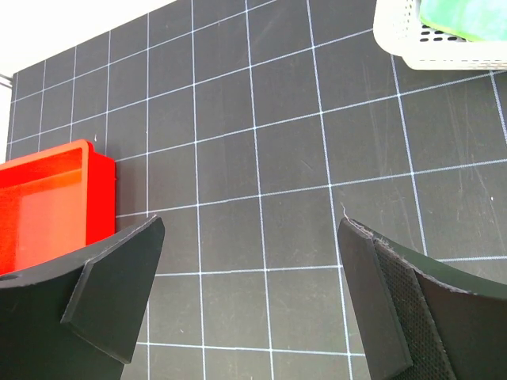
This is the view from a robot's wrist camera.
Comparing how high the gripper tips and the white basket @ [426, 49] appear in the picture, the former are lower.
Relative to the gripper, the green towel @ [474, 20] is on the right.
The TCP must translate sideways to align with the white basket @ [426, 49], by 17.6 centimeters to the right.
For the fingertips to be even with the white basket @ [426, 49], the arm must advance 22.7 centimeters.
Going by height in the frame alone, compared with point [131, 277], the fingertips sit higher.
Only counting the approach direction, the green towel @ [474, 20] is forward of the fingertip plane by 30.7 centimeters.
